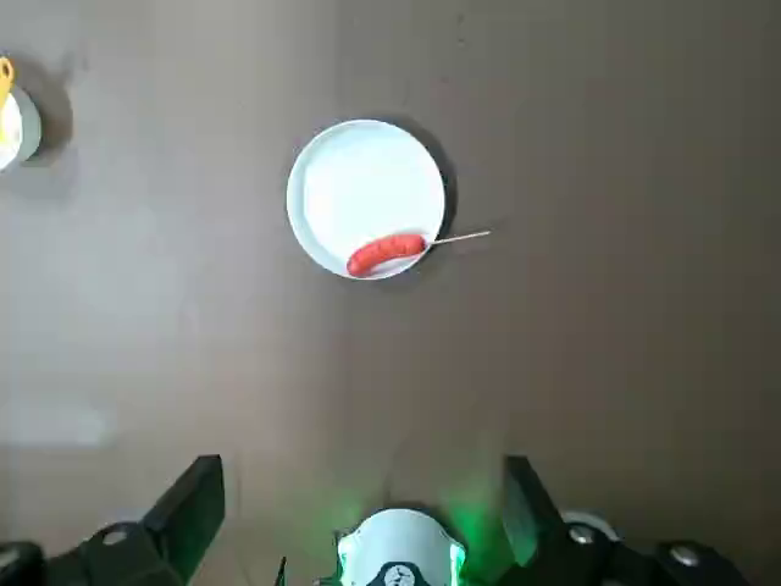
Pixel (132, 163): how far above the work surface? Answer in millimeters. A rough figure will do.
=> 0mm.
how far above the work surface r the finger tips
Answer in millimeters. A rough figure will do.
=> 441mm.
